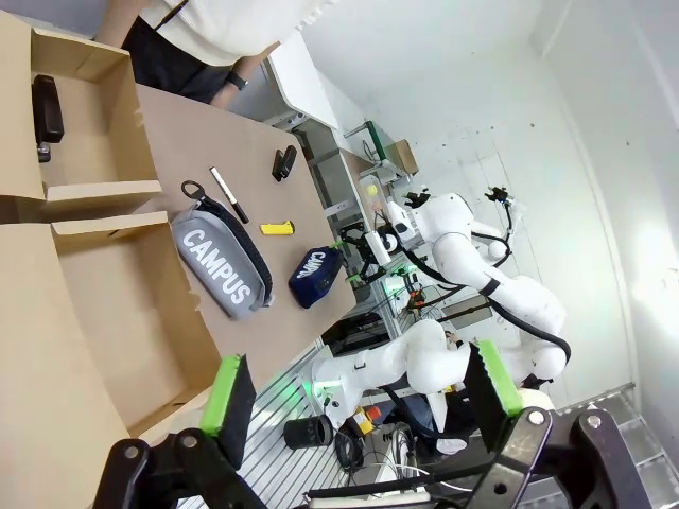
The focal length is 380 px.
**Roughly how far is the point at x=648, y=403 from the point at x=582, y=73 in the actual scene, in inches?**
118.7 inches

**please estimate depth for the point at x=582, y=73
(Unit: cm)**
225.0 centimetres

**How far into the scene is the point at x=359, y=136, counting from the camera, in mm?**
2159 millimetres

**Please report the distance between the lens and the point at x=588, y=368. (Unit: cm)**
306.2 centimetres

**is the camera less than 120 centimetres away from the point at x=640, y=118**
no

